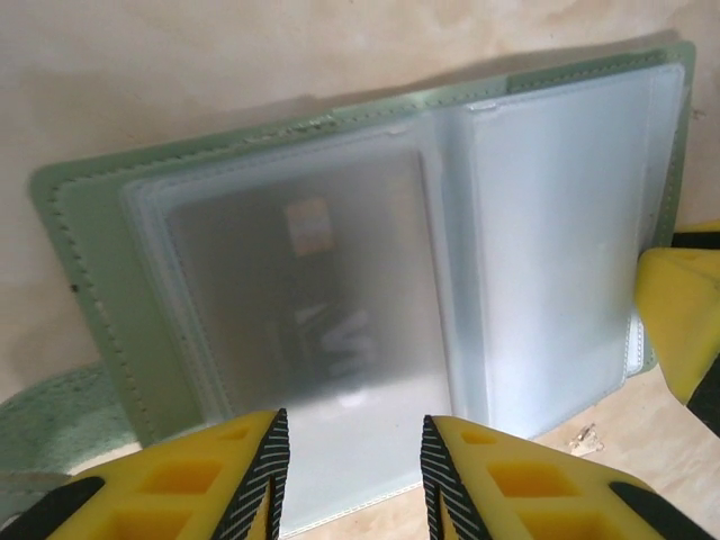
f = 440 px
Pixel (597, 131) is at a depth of 10.7 centimeters.
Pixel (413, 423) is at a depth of 11.8 centimeters.
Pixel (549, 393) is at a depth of 12.9 centimeters.
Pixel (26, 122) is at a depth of 7.7 centimeters.
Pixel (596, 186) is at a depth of 11.2 centimeters.
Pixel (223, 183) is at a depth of 8.5 centimeters.
